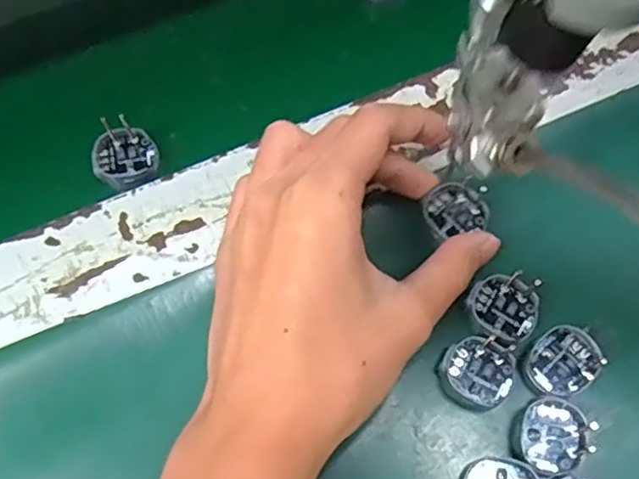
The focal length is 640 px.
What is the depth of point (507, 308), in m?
0.257
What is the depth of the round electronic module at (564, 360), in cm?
25.3
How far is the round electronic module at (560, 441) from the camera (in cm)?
24.3
